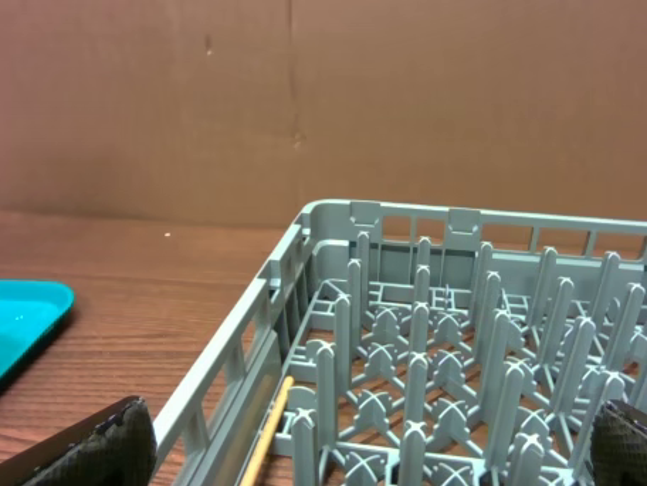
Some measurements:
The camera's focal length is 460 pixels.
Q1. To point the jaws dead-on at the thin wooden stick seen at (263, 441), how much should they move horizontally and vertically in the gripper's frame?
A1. Move the gripper 6.7 cm left and 15.2 cm down.

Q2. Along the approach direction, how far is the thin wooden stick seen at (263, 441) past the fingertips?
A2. 13.8 cm more.

